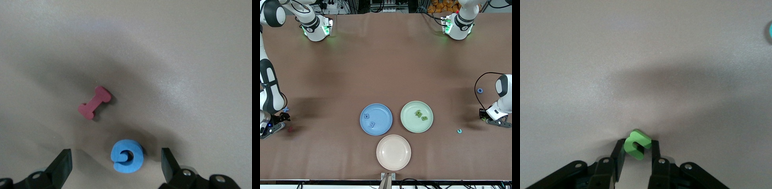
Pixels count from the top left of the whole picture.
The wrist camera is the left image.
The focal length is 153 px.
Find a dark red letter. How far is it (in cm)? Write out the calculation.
Position in the image: (94, 103)
Edges: (83, 115), (107, 89)
Size in the image = sqrt((107 - 83)**2 + (115 - 89)**2) = 35 px
Real size ~ 3.3 cm
Depth = focal length * real size / size in the image = 153 * 3.3 / 35 = 14.4 cm
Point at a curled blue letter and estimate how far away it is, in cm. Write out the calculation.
Position in the image: (126, 156)
Edges: (126, 139), (126, 173)
Size in the image = 173 - 139 = 34 px
Real size ~ 3.3 cm
Depth = focal length * real size / size in the image = 153 * 3.3 / 34 = 14.8 cm
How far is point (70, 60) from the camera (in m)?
0.142
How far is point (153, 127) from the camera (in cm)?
14.9
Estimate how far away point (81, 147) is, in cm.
15.3
